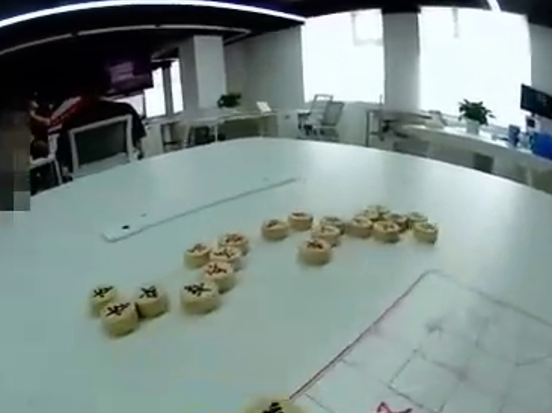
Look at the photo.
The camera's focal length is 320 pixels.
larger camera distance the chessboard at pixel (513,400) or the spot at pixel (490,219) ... the spot at pixel (490,219)
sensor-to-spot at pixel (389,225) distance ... 30.5 cm
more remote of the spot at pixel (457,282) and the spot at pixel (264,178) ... the spot at pixel (264,178)
